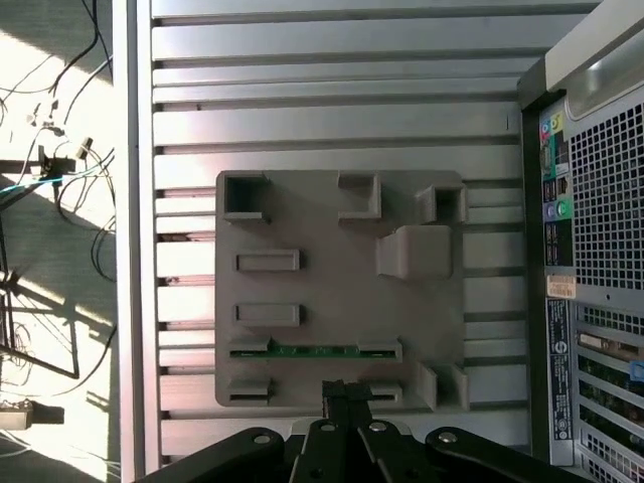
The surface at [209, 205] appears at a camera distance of 35.8 centimeters.
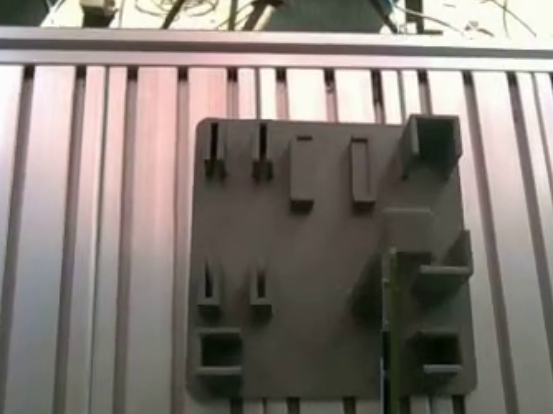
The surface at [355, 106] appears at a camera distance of 54.9 centimeters.
